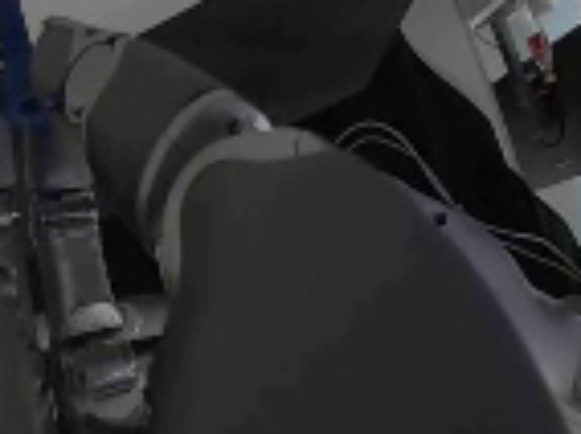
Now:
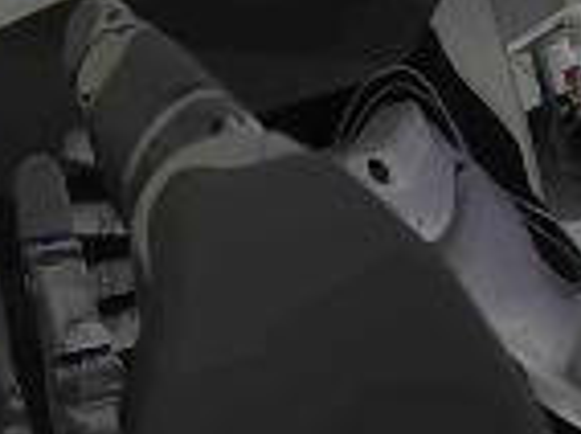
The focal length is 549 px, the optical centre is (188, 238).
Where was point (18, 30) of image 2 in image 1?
out of view
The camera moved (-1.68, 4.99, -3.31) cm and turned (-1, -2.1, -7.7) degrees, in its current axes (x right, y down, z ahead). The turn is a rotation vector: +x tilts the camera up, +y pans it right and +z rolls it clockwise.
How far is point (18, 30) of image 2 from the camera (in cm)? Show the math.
Same point in image 1: out of view, so can't triangulate
Estimated depth ≈ 34.5 cm
